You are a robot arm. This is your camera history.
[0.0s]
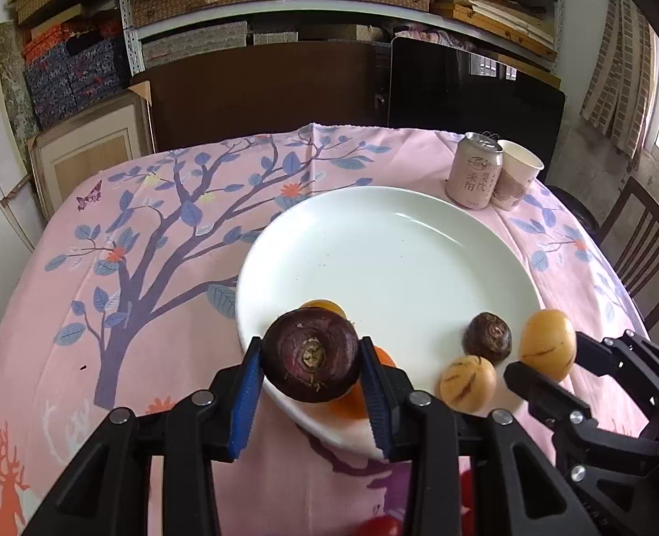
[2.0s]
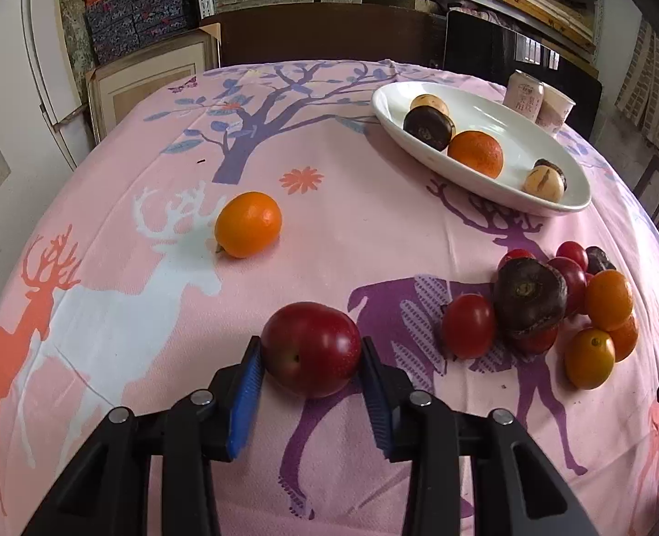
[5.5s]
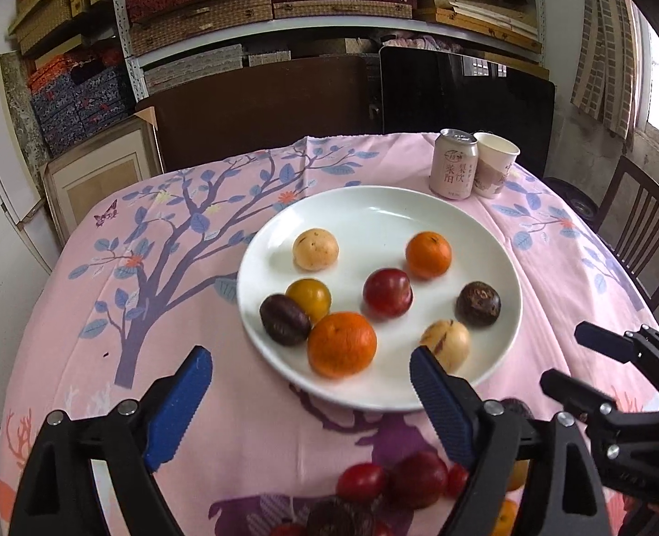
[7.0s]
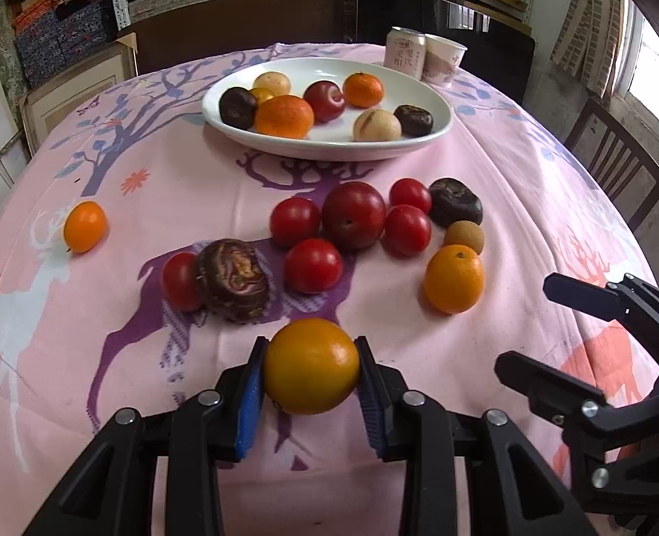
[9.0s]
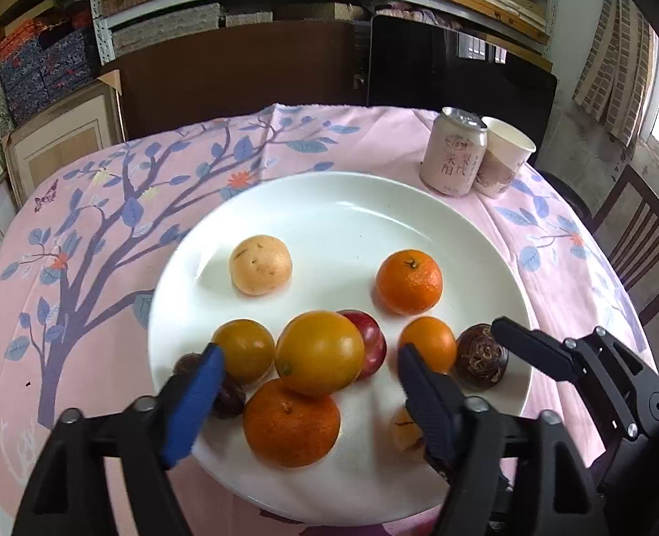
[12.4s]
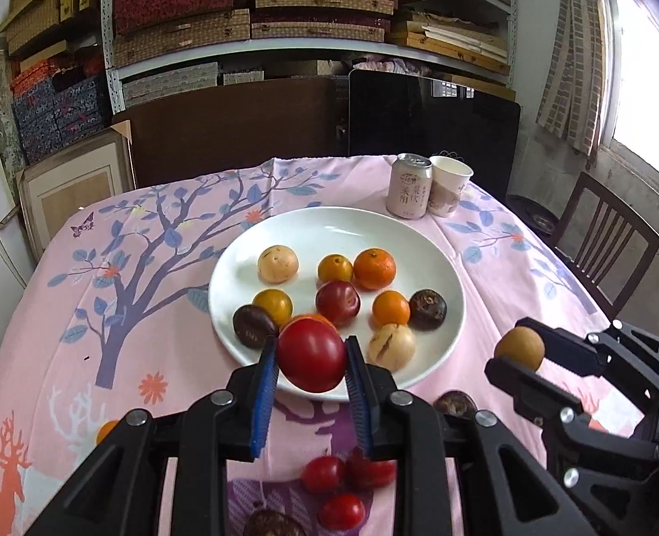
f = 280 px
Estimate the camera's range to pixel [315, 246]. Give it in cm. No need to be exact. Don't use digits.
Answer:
thirty-five centimetres
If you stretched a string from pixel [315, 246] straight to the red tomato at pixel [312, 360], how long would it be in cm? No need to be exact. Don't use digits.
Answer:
twenty-six centimetres
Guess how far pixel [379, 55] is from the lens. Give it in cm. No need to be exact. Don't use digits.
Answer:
ninety-eight centimetres
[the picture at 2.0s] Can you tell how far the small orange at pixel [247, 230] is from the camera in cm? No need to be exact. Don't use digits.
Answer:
fifteen centimetres
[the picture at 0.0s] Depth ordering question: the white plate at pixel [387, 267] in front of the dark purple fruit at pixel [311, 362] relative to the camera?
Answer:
no
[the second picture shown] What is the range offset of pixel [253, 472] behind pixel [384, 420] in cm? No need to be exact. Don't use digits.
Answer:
two centimetres
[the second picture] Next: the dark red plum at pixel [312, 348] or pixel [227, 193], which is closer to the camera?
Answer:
the dark red plum at pixel [312, 348]
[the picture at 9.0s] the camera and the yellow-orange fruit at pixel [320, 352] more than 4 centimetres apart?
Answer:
yes
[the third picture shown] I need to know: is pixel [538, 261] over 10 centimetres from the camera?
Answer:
yes
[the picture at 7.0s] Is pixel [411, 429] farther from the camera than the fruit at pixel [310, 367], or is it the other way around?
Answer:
the fruit at pixel [310, 367]
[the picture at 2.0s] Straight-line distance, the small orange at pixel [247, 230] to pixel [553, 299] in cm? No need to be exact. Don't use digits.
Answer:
sixteen centimetres
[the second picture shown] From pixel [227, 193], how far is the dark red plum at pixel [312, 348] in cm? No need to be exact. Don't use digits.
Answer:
fifteen centimetres
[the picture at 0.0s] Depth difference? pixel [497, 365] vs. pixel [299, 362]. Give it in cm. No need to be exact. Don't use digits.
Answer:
eight centimetres
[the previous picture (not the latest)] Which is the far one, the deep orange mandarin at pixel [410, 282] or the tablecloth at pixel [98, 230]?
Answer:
the tablecloth
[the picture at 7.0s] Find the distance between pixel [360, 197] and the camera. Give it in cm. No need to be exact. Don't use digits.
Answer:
fifteen centimetres
